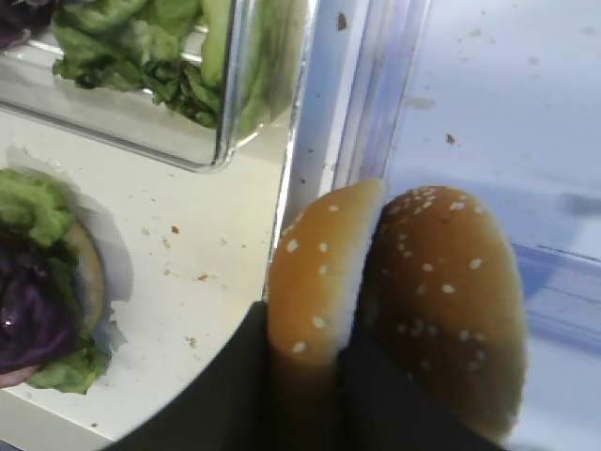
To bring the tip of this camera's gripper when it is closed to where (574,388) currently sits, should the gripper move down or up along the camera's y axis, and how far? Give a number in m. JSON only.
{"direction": "down", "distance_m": 0.038}

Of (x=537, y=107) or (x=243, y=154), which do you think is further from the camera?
(x=243, y=154)

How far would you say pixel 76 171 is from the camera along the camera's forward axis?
0.228 meters

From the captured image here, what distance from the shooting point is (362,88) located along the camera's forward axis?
0.174 meters

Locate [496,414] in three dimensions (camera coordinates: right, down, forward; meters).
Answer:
(0.044, 0.047, 0.106)

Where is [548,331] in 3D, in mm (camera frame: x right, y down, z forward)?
(96, 47, 181)

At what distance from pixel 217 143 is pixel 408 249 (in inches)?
2.55

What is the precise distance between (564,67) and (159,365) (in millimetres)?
234

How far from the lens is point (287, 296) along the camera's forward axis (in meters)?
0.094

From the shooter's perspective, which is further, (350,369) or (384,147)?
(384,147)

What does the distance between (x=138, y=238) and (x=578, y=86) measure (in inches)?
7.73

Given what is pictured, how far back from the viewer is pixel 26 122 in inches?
8.99

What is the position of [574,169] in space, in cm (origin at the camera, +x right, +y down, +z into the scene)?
(9.4, -1.4, 16.1)

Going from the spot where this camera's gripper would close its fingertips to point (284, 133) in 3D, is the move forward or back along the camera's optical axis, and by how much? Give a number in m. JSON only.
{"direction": "forward", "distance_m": 0.069}

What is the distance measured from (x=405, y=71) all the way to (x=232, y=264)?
0.114 m

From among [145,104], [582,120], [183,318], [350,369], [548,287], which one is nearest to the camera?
[350,369]

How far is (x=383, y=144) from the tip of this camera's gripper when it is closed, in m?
0.089

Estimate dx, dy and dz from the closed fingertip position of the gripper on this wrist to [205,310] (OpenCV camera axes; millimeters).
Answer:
(-49, 17, 111)

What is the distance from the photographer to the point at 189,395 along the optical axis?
7.6 cm

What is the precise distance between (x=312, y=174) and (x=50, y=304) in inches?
5.11

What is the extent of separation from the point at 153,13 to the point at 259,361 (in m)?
0.147

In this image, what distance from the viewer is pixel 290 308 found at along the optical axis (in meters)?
0.092

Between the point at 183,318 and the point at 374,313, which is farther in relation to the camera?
the point at 183,318

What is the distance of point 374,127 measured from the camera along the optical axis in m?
0.177

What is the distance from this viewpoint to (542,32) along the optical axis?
151mm

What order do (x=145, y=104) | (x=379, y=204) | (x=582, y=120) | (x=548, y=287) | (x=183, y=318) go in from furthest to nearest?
(x=183, y=318) > (x=145, y=104) > (x=548, y=287) > (x=582, y=120) > (x=379, y=204)

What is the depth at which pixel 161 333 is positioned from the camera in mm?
244
